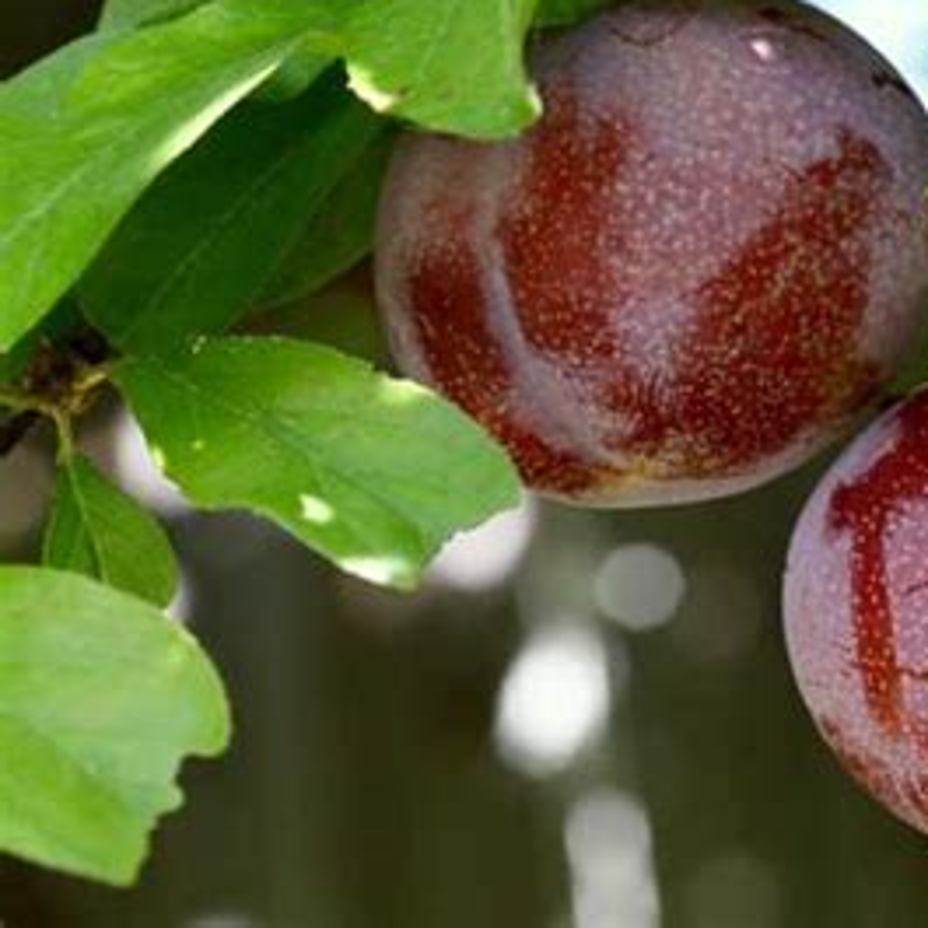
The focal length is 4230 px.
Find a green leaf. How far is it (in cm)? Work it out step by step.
Position in the image: (320, 449)
Edges: (117, 379), (502, 509)
Apparent span = √((502 − 117)² + (509 − 379)²) = 406 px
True span ≈ 3.5 cm
Distance = focal length × true span / apparent span = 4230 × 3.5 / 406 = 36.5 cm
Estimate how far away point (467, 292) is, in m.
0.388
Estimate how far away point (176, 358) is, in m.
0.380
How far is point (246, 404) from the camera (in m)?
0.370
